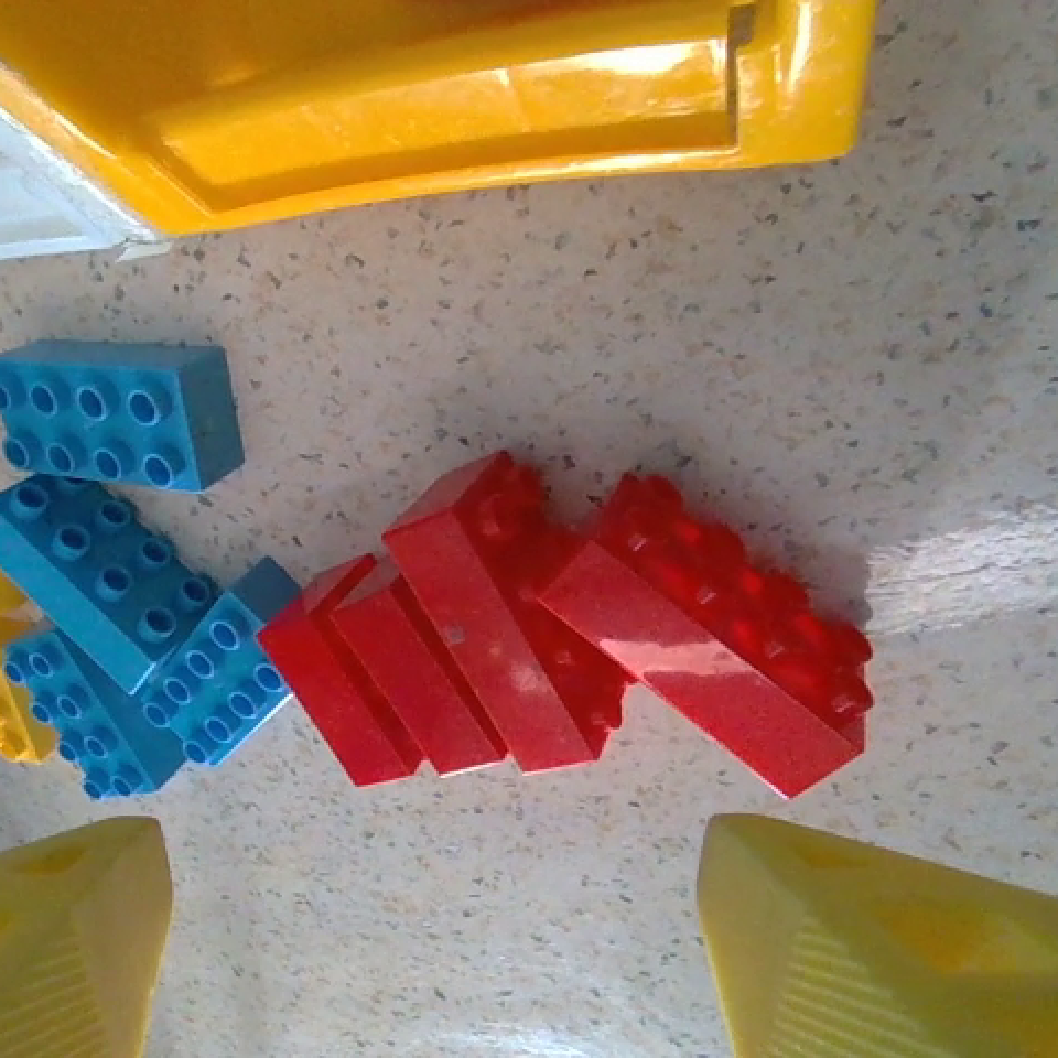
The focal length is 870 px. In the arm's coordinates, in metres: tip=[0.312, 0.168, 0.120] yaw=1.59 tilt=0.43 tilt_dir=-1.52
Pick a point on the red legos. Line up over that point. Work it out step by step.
Red legos: at (560, 631)
Spot straight below the gripper: (617, 538)
Gap right in the picture: about -0.010 m
Gap up in the picture: about -0.026 m
Picture right, in the arm's axes = (cos(yaw), sin(yaw)) = (cos(1.59), sin(1.59)) = (-0.019, 1.000)
Picture up, in the arm's axes = (-sin(yaw), cos(yaw)) = (-1.000, -0.019)
Move = gap right * picture right + gap up * picture up = -0.010 * (-0.019, 1.000) + (-0.026) * (-1.000, -0.019) = (0.026, -0.010) m
New position = tip + move = (0.312, 0.168) + (0.026, -0.010) = (0.338, 0.158) m
Length of the move = sqrt(0.026^2 + (-0.010)^2) = 0.028 m
Lined up before moving (within 0.02 m)? 0.028 >= 0.02, so no
